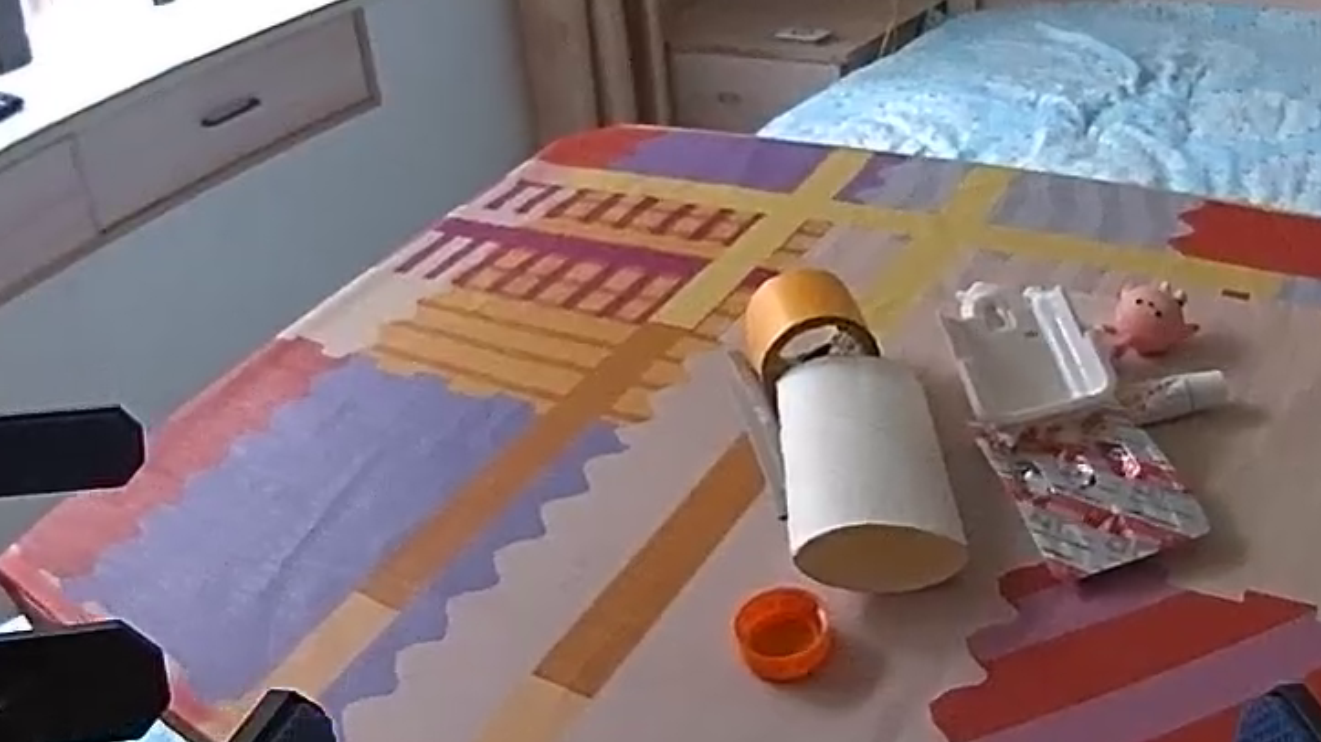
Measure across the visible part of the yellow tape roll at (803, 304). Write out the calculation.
Physical span: about 4.8 cm
Edge pixels: (741, 341), (856, 305)
Span in pixels = sqrt((856 - 741)^2 + (341 - 305)^2) = 121 px
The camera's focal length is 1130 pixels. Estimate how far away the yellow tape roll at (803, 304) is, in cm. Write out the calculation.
Distance = focal length * physical span / span in pixels = 1130 * 4.8 / 121 = 44.8 cm
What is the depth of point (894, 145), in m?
1.433
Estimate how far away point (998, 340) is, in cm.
43.1
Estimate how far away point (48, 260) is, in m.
1.313
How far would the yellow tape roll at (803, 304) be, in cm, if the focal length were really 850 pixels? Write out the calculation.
Distance = focal length * physical span / span in pixels = 850 * 4.8 / 121 = 33.7 cm
